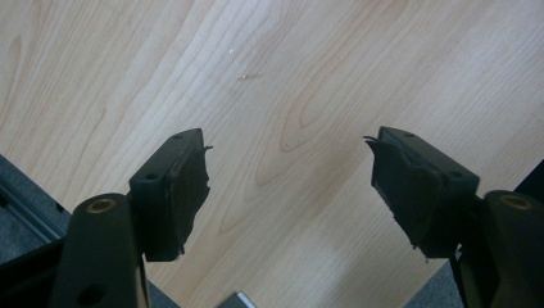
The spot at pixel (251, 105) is 0 millimetres above the work surface.
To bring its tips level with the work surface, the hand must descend 87 millimetres.
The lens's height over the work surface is 194 millimetres.
